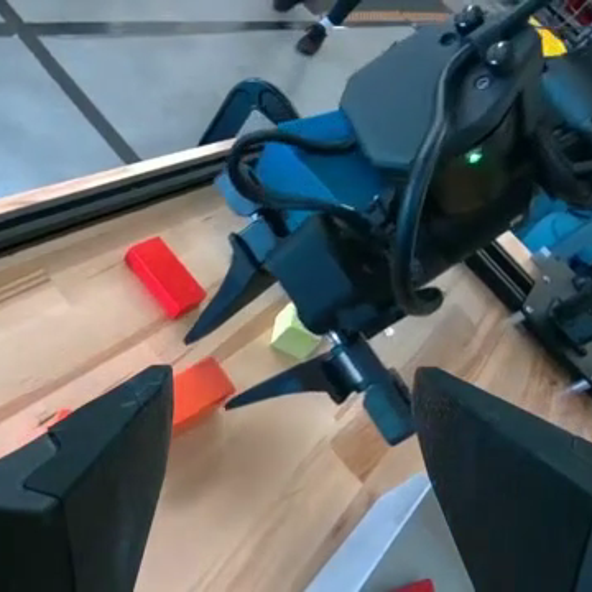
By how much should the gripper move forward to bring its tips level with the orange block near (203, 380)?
20.6 cm

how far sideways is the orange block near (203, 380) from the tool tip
left: 4.4 cm

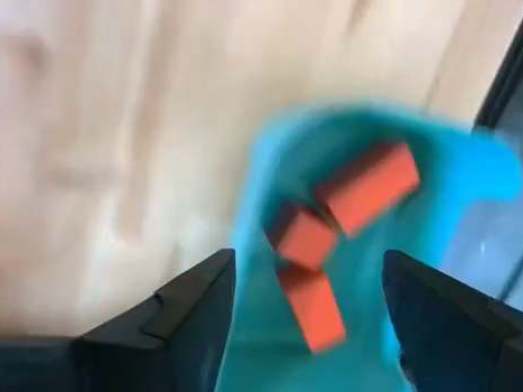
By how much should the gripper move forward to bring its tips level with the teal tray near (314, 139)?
13.8 cm

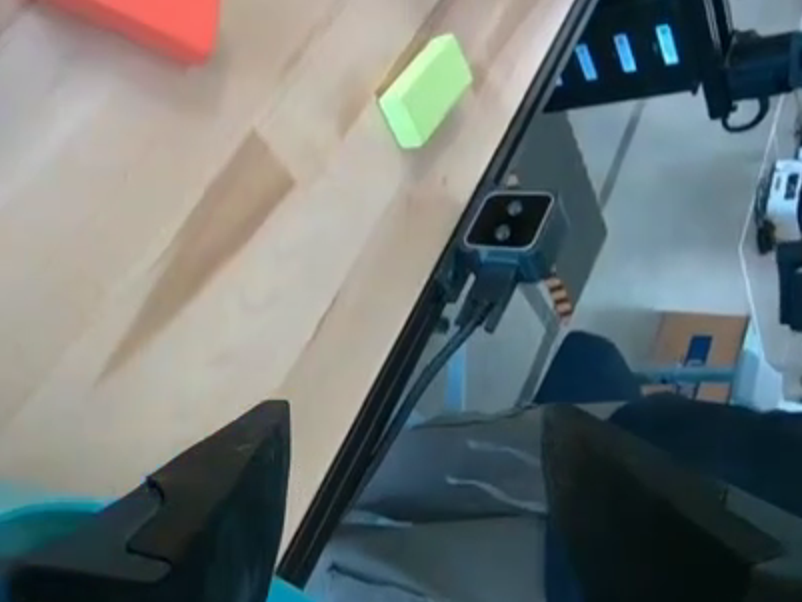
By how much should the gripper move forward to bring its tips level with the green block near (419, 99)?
25.1 cm

